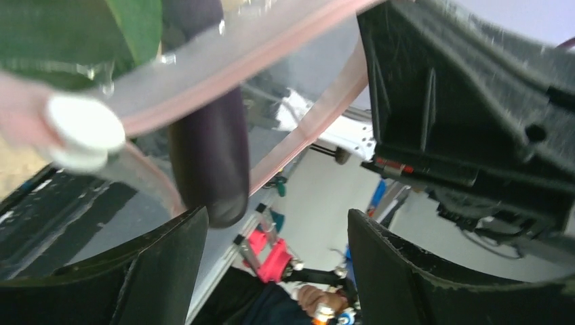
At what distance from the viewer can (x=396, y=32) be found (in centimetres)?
10.0

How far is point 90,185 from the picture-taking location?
0.374m

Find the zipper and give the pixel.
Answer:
[271, 57]

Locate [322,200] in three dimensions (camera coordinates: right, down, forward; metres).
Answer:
(0.281, 0.330, 2.662)

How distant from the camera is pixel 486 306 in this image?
0.046 metres

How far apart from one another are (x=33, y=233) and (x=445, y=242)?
262.0 centimetres

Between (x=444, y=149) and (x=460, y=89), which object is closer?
(x=460, y=89)

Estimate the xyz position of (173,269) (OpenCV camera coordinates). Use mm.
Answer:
(-41, 37, 100)

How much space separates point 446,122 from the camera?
0.440 ft

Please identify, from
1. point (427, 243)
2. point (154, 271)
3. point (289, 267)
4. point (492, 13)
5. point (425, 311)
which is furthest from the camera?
point (427, 243)

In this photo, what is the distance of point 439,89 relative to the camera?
0.116 meters

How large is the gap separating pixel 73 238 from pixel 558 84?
48.7 cm

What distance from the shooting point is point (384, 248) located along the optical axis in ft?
0.296

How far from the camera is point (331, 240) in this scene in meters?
2.500

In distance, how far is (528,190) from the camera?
13.4cm

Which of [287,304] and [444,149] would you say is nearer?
[444,149]

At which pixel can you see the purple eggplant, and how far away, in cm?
[207,156], 14.9 cm

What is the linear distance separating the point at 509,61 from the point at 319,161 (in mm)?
2741

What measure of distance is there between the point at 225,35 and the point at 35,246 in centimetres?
40.5
